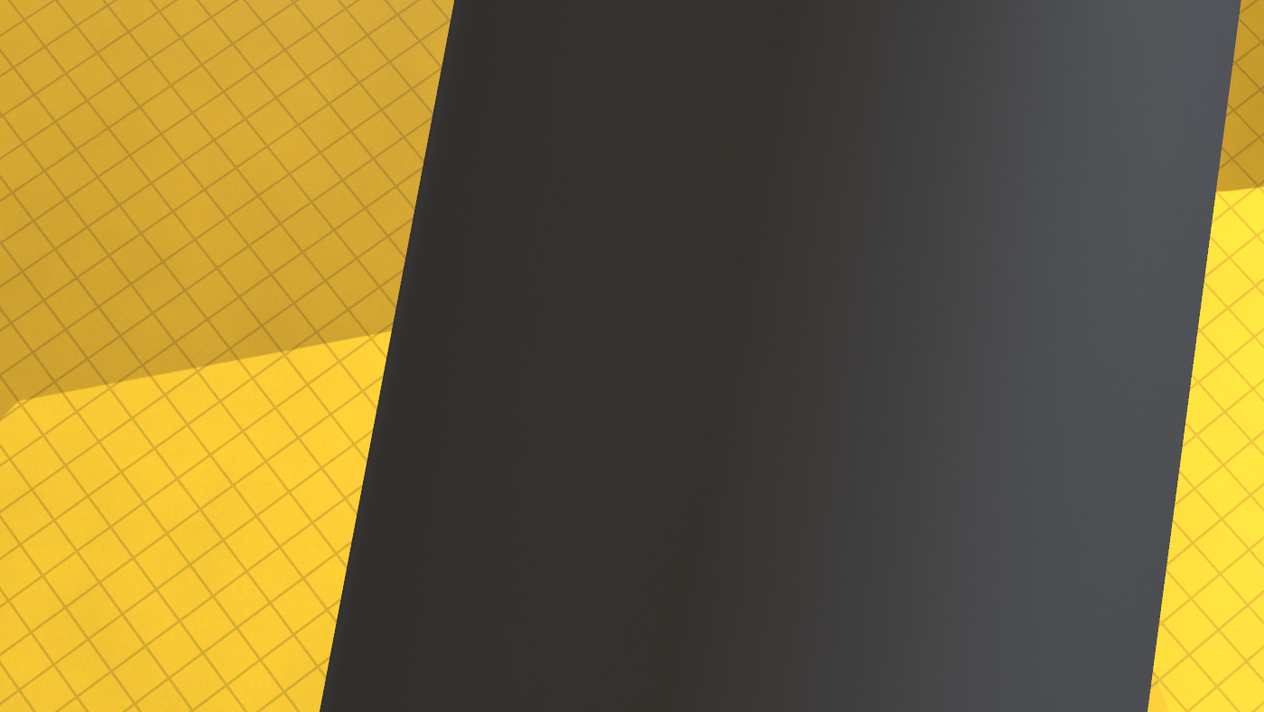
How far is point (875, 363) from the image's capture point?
140mm

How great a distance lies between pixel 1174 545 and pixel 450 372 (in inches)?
14.10

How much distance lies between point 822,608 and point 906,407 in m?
0.015

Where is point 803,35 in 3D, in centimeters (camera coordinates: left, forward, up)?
(-1.2, 14.3, 2.2)

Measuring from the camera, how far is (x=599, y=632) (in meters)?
0.139

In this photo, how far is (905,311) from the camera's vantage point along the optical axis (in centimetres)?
14.1

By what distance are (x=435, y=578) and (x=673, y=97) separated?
0.124ft

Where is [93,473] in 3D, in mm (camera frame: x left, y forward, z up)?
(124, 480, -27)

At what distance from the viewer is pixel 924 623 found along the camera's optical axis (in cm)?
13.9

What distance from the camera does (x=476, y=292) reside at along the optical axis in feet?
0.499

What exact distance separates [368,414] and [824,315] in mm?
353

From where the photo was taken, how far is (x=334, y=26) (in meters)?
0.516

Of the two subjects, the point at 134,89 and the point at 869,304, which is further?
the point at 134,89

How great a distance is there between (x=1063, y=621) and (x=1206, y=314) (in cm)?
37.1

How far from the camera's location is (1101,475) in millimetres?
147

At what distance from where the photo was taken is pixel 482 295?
5.96 inches

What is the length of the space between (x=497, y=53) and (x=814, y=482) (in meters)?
0.043

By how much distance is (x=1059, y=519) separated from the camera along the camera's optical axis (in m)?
0.144

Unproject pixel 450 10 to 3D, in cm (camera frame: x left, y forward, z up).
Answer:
(4.5, 51.8, 8.6)

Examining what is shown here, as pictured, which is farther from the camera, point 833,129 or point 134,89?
point 134,89
